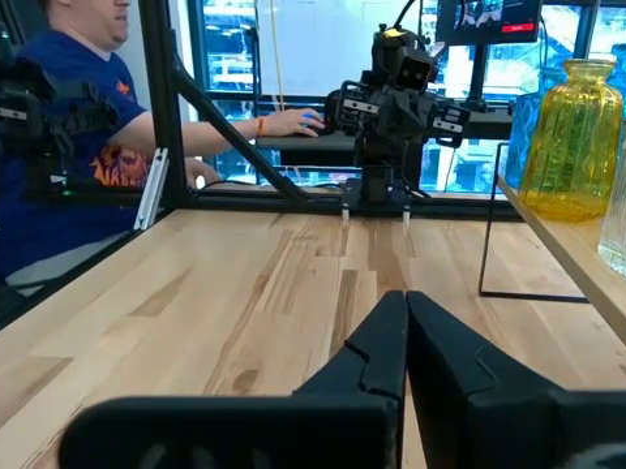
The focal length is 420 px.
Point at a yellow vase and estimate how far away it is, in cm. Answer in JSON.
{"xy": [573, 158], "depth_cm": 29.7}
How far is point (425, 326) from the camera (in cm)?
8.5
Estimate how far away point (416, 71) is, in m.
0.564
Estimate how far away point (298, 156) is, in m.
1.113
